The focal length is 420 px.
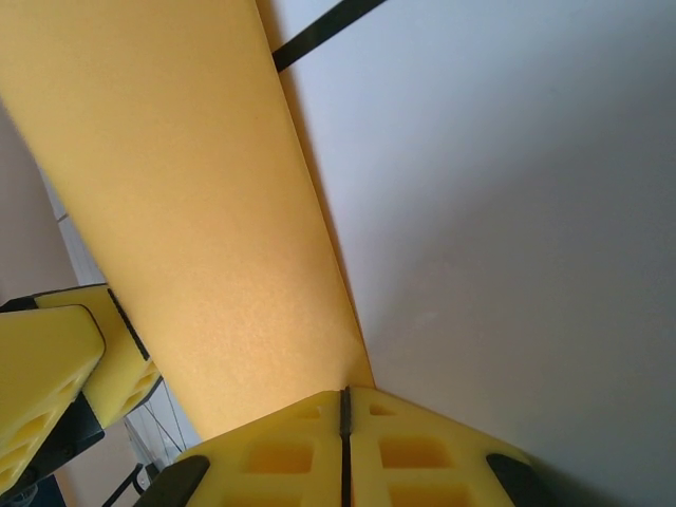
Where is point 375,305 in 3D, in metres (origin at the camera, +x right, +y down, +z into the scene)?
(0.007, 0.009, 0.082)

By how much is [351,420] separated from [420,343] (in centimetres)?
1.9

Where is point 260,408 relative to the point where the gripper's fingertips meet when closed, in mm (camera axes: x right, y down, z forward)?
(-21, 3, 11)

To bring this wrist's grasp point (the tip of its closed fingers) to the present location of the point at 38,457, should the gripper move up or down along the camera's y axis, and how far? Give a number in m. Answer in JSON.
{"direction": "down", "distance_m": 0.038}

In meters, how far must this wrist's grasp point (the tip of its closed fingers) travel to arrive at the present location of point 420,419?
0.023

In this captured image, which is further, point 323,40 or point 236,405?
point 236,405

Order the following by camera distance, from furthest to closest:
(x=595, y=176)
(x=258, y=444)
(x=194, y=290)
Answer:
(x=194, y=290) → (x=258, y=444) → (x=595, y=176)

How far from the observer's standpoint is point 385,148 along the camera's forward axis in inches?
2.69

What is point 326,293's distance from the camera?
0.087 meters

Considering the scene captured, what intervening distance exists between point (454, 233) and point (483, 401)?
0.028 metres

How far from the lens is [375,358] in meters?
0.087

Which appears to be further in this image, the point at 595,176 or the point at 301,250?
the point at 301,250

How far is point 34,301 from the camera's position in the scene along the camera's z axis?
6.25 inches

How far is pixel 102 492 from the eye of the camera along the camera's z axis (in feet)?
2.211

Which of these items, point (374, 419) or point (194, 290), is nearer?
point (374, 419)

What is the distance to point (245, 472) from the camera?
0.061 m

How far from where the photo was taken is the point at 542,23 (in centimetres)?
4.5

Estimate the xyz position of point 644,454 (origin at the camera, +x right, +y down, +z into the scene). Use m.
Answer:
(0.037, 0.024, 0.050)

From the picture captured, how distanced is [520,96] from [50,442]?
0.627 ft

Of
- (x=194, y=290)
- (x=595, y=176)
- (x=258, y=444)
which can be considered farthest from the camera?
(x=194, y=290)

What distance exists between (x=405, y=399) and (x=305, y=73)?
66 mm

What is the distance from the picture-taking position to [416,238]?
68 millimetres

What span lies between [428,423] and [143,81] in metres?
0.083

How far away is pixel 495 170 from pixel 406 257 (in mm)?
22

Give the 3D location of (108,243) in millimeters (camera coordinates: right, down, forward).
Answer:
(-54, -3, 97)

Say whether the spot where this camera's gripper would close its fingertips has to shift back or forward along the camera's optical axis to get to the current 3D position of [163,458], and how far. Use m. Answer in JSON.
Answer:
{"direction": "forward", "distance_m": 0.333}

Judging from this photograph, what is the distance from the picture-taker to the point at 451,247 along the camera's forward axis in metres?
0.063
